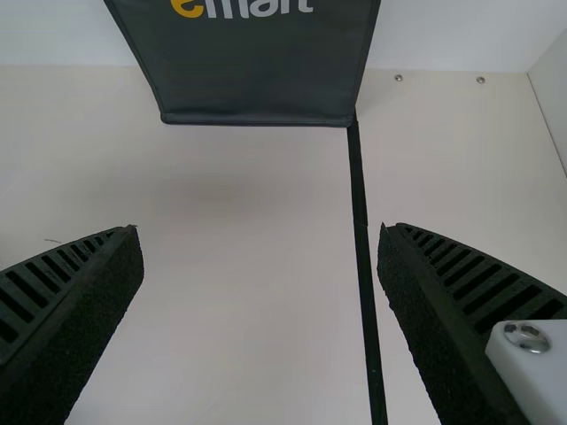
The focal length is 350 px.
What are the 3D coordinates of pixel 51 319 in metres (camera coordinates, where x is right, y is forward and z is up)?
(-0.048, 0.072, -0.022)

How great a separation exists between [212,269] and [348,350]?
0.190 m

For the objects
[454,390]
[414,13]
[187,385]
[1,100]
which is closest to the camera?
[454,390]

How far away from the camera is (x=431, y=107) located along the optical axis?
55.4cm

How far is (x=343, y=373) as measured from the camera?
15.28 inches

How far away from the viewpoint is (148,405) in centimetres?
37.3

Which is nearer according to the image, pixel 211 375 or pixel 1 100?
pixel 211 375

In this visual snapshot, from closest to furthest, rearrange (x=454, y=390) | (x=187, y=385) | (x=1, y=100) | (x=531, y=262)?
(x=454, y=390), (x=187, y=385), (x=531, y=262), (x=1, y=100)

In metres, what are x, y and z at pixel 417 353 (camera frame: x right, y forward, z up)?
(0.033, 0.084, -0.035)

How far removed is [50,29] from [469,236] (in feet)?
2.242

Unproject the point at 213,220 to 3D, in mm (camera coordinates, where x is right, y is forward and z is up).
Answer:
(-95, 467, -11)

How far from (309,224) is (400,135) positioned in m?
0.206

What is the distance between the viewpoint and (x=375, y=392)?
38.0cm

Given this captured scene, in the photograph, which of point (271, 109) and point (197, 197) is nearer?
point (197, 197)

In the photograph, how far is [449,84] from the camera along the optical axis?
575mm

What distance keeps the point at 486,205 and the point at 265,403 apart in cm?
38.6

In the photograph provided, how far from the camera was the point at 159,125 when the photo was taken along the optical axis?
535 millimetres

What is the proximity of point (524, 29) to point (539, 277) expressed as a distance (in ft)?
1.215

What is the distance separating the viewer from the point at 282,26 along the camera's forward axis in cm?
39.2

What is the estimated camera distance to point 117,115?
1.777ft

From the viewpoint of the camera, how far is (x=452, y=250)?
0.093 metres

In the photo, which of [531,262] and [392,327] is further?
[531,262]

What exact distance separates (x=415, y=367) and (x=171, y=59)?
1.544 ft
